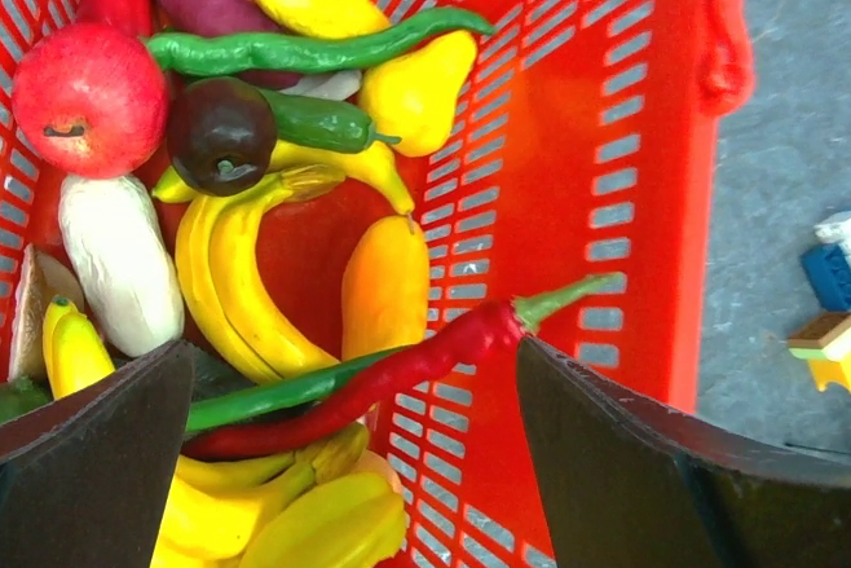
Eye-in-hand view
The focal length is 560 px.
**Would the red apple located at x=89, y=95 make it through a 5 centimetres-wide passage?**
nope

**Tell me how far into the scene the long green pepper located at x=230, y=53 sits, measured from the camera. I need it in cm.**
33.6 centimetres

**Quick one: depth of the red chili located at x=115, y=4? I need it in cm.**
33.2 centimetres

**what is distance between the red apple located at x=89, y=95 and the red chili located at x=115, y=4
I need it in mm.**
97 millimetres

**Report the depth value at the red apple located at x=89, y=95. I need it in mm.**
272 millimetres

